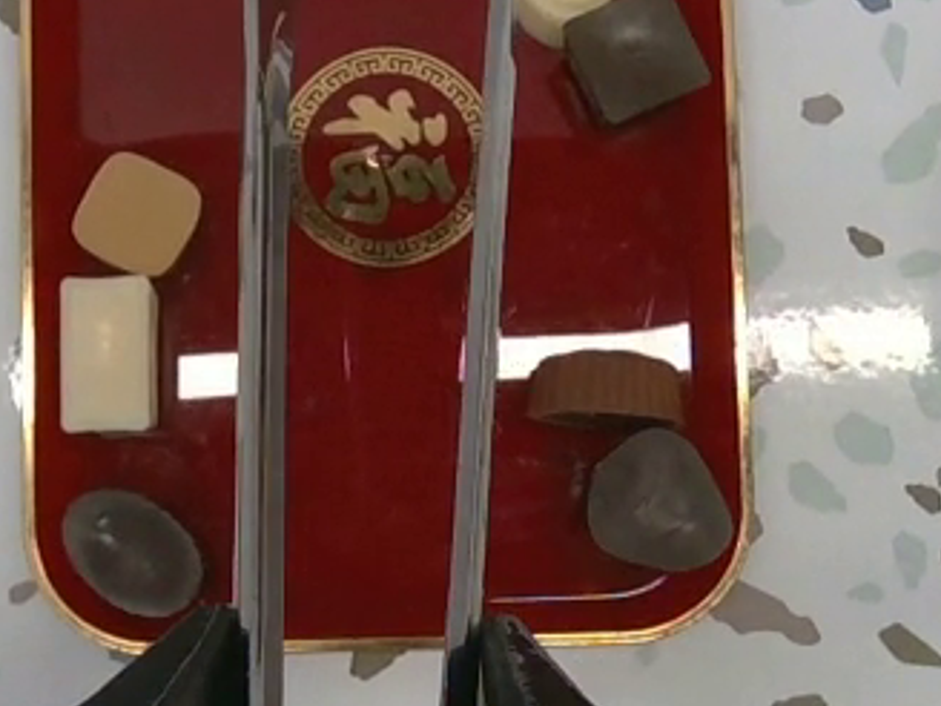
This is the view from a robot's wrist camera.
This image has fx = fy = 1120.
depth of the dark cube at [632, 50]: 25.9 cm.
estimated width of the dark cube at [632, 50]: 2.7 cm.
the red tray depth estimate: 27.6 cm.
